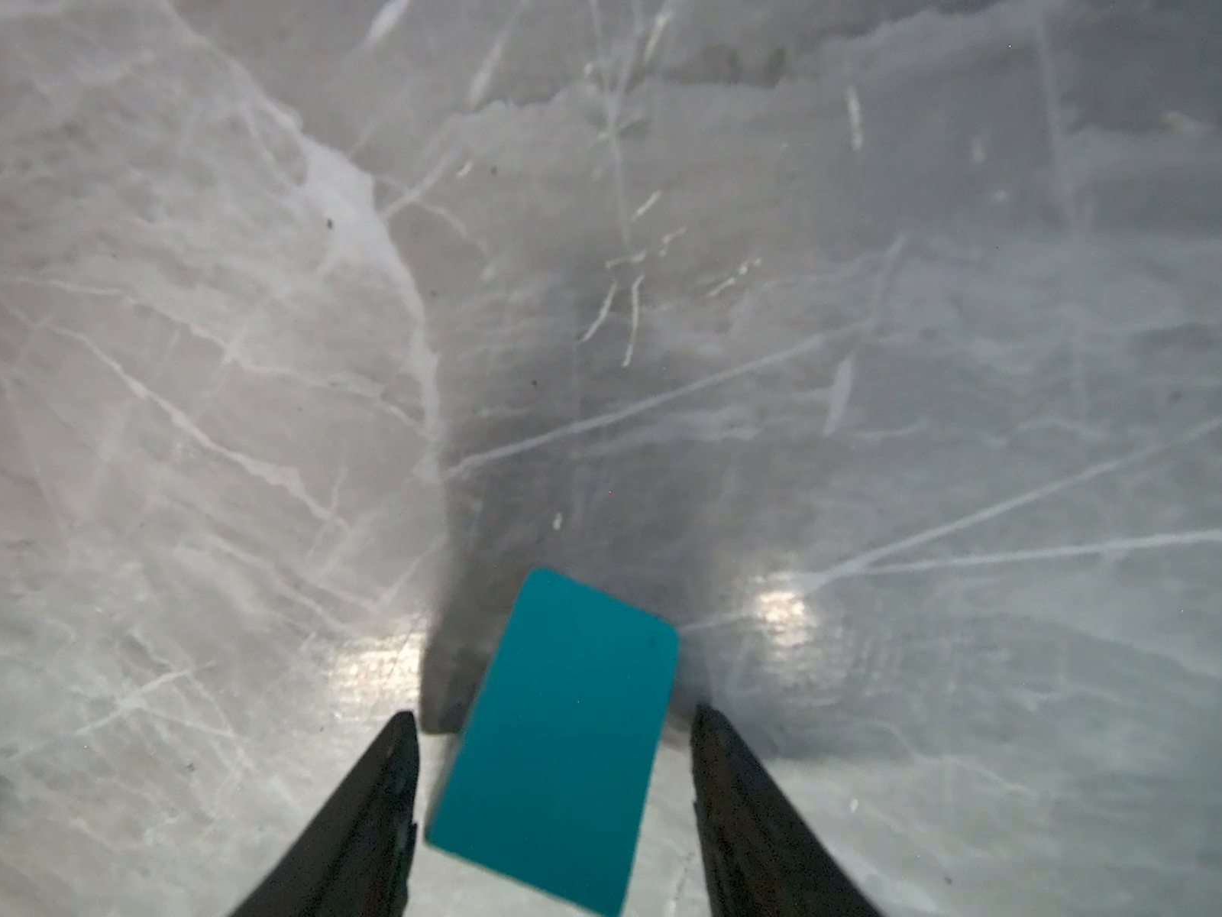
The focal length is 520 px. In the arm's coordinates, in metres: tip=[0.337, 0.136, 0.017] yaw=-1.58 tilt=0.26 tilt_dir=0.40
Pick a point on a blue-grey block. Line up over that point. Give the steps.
Blue-grey block: pixel (538, 813)
Going straight down, the gripper lands at: (550, 738)
Offset right in the image ≈ 0.000 m
Offset up in the image ≈ 0.005 m, after correcting for the viewing angle (in raw pixels, the point is below the landing spot)
Image right, in the arm's axes = (cos(yaw), sin(yaw)) = (cos(-1.58), sin(-1.58)) = (-0.009, -1.000)
Image up, in the arm's axes = (-sin(yaw), cos(yaw)) = (1.000, -0.009)
Move = offset right × image right + offset up × image up = 0.000 × (-0.009, -1.000) + 0.005 × (1.000, -0.009) = (0.005, 0.000) m
New position = tip + move = (0.337, 0.136) + (0.005, 0.000) = (0.342, 0.136) m
Length of the move = √(0.005² + 0.000²) = 0.005 m
Lined up before the move (within 0.02 m)? 0.005 < 0.02, so yes
